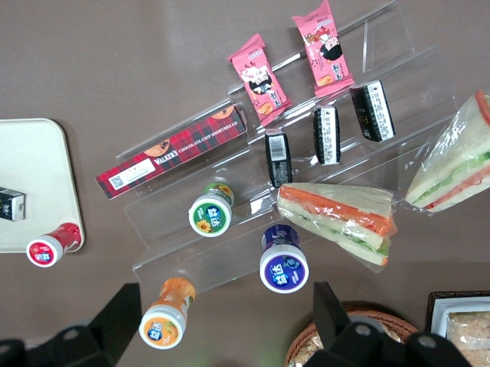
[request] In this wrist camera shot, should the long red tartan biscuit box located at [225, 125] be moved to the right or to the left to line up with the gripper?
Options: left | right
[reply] right
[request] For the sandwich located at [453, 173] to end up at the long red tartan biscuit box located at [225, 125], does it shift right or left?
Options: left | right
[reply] left
